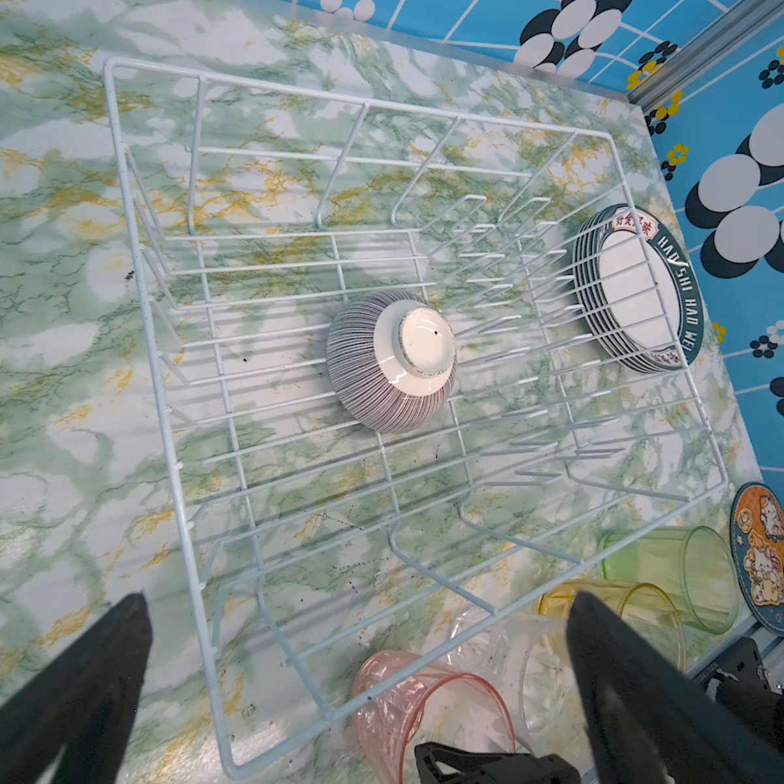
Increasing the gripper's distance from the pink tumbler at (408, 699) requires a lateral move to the left.
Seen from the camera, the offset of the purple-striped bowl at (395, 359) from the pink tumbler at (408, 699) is 3 millimetres left, 192 millimetres up and 51 millimetres forward.
